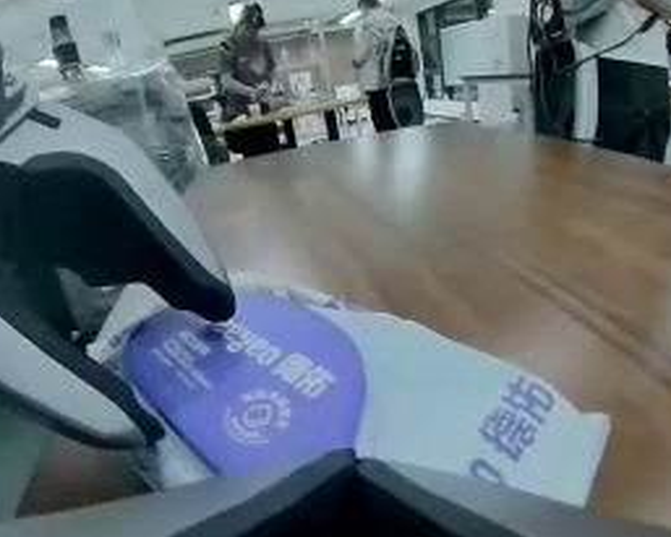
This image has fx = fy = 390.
<question>How far are the spot at pixel (199, 329) and the spot at pixel (228, 387) from each other, in centimeters? Number only.</question>
<answer>3.6</answer>
<question>Which lies at the greater depth: the spot at pixel (625, 186) or the spot at pixel (56, 160)?</question>
<answer>spot at pixel (625, 186)</answer>
<question>In this picture, how far from the camera is the spot at pixel (113, 43), in centimeters? Number only.</question>
<answer>118.1</answer>
